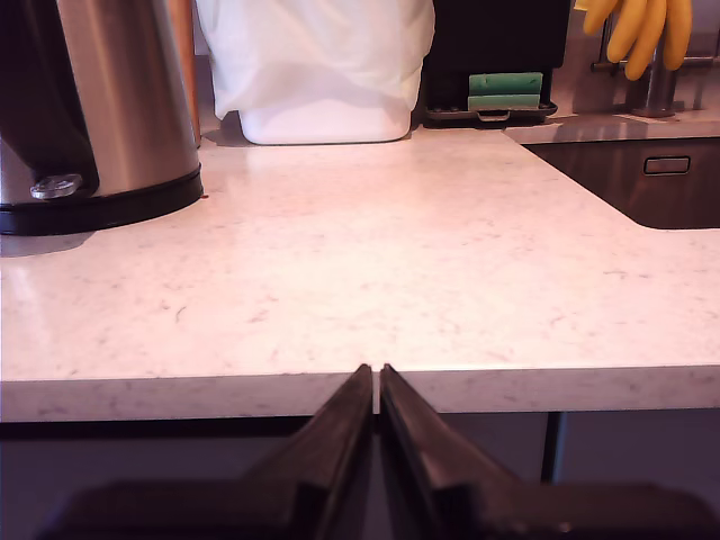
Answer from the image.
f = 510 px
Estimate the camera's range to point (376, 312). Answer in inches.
Approximately 8.4 inches.

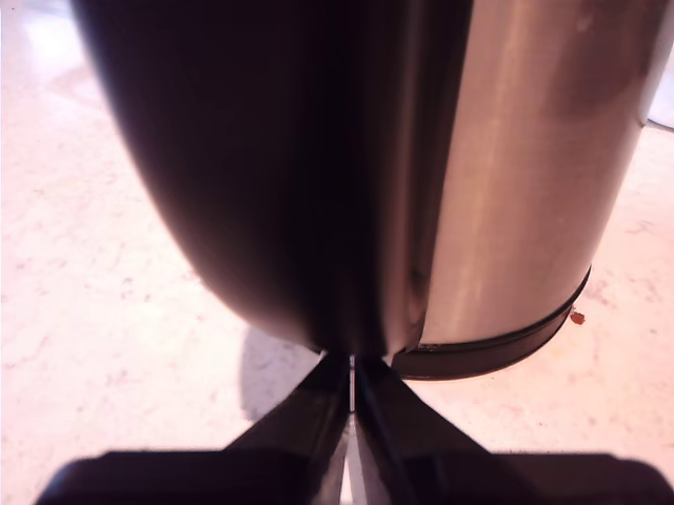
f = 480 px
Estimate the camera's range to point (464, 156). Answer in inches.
Approximately 4.6 inches.

